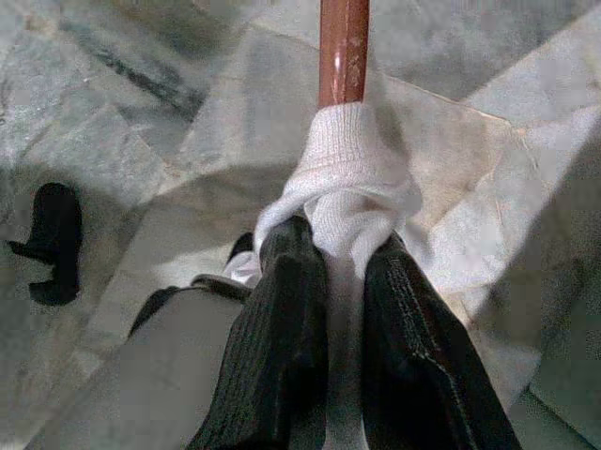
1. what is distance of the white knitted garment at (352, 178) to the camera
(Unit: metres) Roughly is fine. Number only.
0.08
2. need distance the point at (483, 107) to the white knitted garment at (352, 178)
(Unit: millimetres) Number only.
661
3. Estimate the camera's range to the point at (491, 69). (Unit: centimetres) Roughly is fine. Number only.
64
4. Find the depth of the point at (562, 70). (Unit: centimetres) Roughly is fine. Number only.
65
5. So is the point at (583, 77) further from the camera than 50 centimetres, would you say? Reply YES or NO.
YES
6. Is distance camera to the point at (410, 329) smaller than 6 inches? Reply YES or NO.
YES
